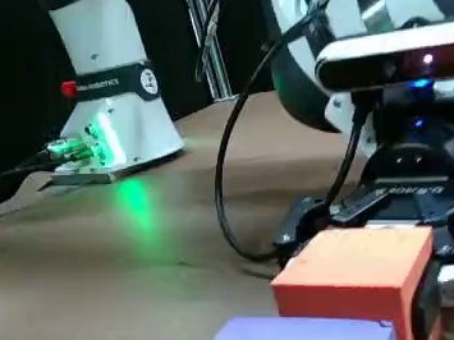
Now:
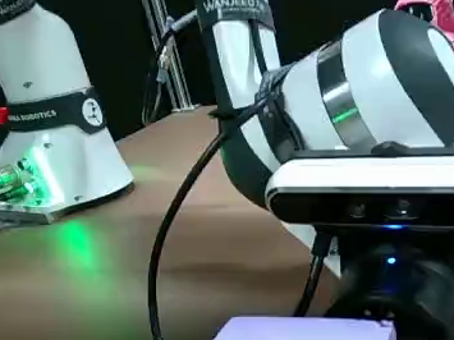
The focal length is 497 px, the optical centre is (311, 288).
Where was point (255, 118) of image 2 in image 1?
[302, 38]
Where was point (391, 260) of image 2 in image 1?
[419, 122]
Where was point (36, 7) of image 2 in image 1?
out of view
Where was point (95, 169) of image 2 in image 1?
[151, 133]
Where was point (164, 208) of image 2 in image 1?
[214, 163]
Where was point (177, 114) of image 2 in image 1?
[218, 103]
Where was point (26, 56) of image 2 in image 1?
[93, 30]
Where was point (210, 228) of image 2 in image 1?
[257, 171]
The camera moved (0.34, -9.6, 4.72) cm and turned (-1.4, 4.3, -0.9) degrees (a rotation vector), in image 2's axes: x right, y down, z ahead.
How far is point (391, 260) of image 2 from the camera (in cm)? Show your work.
Same point in image 1: (419, 122)
Lens distortion: small
With the camera's turn undone = (419, 122) rotated by (1.4, -4.3, 0.9) degrees = (384, 112)
Parallax in y = 112 − 260 = -148 px
Pixels from centre = 112 − 288 = -176 px
Depth = (focal length × move down − pixels from centre × move ahead) ÷ parallax = (497 × (-9.6) − (-176) × 4.72) ÷ (-148) = (-4771.2 − (-830.72)) ÷ (-148) = -3940.48 ÷ (-148) = 26.6 cm
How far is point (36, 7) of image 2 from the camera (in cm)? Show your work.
Same point in image 1: out of view, so can't triangulate
Estimated depth ≈ 59.8 cm
